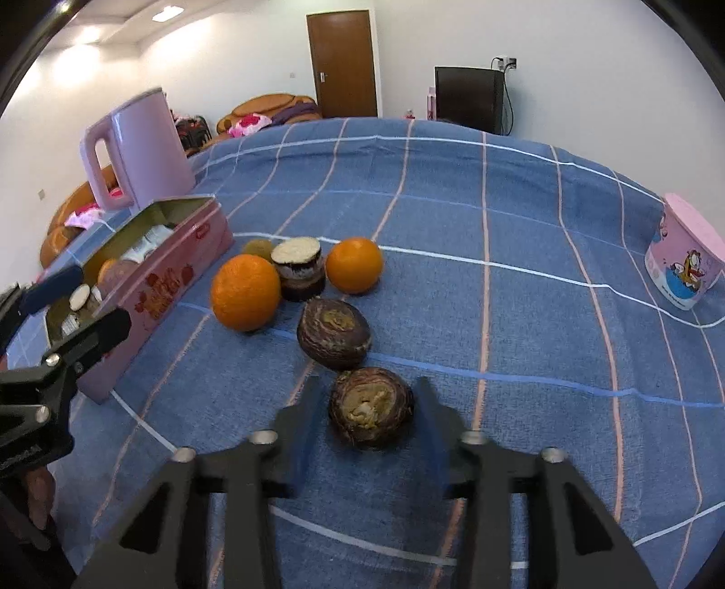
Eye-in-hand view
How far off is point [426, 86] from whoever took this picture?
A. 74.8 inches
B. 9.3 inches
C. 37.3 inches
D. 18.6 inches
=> A
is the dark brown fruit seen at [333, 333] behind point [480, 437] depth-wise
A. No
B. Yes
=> B
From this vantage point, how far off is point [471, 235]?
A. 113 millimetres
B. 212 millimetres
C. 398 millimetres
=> B
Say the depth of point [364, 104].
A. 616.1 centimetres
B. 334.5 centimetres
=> B
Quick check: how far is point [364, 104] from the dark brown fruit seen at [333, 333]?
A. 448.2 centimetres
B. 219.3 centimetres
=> A
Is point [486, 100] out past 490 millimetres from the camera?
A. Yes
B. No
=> A
